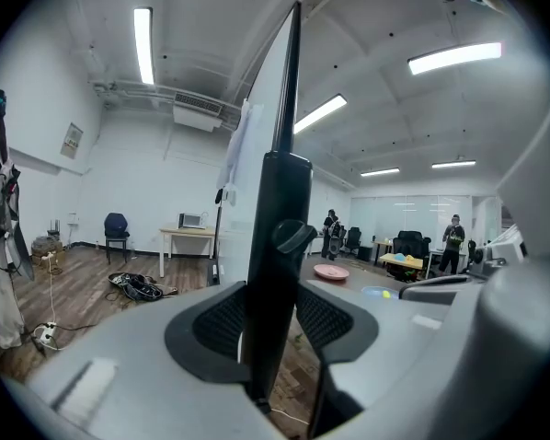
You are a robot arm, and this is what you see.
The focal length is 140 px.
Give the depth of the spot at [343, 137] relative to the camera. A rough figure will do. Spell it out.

Three hundred seventy-seven centimetres

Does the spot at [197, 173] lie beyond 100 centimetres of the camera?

Yep

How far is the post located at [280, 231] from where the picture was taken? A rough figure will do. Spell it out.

Eight centimetres

